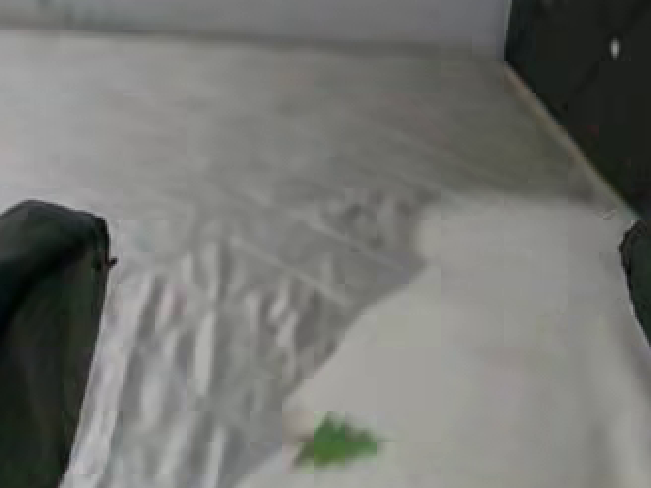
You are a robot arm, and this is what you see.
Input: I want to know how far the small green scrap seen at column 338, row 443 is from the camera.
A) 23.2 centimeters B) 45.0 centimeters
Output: B
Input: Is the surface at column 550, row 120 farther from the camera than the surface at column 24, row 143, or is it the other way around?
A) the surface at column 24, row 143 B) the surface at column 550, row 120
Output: B
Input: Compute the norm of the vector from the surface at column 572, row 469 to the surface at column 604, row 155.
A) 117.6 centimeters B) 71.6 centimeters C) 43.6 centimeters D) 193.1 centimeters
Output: B
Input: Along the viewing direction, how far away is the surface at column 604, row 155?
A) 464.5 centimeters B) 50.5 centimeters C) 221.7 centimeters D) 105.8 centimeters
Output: D
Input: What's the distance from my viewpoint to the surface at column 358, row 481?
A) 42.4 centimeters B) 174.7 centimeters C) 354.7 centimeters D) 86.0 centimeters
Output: A
